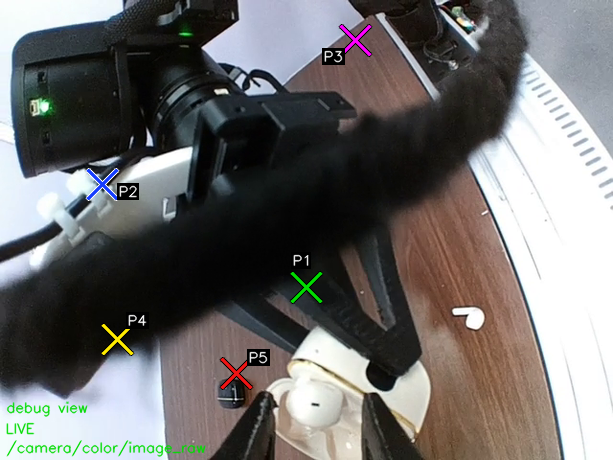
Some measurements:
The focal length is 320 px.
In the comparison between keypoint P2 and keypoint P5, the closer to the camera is keypoint P2.
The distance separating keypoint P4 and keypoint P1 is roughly 0.064 m.
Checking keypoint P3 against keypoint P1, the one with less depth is keypoint P1.
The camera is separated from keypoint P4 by 0.087 m.
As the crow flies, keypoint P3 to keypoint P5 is 0.568 m.
